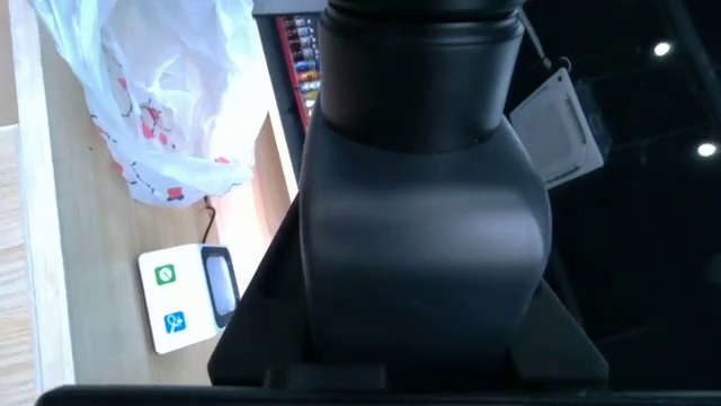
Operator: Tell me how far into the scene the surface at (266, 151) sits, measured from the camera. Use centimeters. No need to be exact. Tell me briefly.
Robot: It's 66 centimetres away.
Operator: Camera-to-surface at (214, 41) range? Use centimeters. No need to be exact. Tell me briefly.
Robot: About 42 centimetres from the camera.
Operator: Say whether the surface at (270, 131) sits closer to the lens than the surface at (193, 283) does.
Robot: no
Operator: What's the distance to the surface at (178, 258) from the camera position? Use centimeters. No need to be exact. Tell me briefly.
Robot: Looks like 35 centimetres.
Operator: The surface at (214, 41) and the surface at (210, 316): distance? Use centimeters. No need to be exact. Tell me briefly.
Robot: About 30 centimetres, straight-line.
